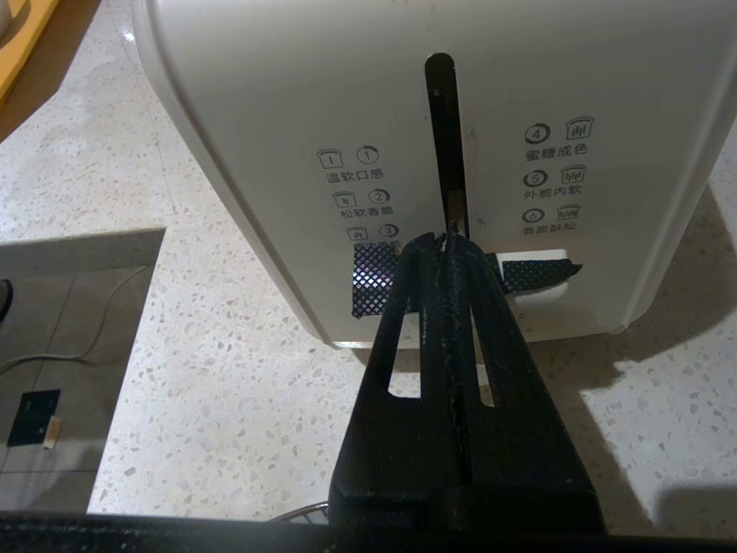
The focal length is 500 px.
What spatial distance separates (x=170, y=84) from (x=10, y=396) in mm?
1561

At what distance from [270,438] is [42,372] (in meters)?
1.41

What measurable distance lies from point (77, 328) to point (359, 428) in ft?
5.04

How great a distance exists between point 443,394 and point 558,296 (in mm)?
83

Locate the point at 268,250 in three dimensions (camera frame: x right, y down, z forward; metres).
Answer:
(-0.027, -0.007, 0.136)

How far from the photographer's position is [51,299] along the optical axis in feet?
4.77

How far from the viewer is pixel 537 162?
0.10 metres

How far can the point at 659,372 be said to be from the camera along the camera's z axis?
195mm

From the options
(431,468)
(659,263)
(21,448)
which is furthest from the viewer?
(21,448)

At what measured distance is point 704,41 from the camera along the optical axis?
81 millimetres

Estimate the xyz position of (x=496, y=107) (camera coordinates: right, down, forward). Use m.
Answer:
(0.025, -0.033, 0.094)

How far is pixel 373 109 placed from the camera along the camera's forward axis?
0.10 m

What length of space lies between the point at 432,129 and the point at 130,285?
4.841 ft

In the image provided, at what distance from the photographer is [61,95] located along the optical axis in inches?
14.81

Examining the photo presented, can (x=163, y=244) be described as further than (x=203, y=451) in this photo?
Yes

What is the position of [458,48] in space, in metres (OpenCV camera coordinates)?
(0.016, -0.040, 0.085)

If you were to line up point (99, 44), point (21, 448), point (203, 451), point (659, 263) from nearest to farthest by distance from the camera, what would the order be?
point (659, 263) < point (203, 451) < point (99, 44) < point (21, 448)

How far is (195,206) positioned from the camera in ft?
0.96

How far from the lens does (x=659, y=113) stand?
0.09 m

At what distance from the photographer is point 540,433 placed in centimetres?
7.4

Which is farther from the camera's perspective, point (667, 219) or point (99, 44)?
point (99, 44)

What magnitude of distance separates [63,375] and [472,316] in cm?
149.6

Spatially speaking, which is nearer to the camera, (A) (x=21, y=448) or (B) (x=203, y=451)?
(B) (x=203, y=451)
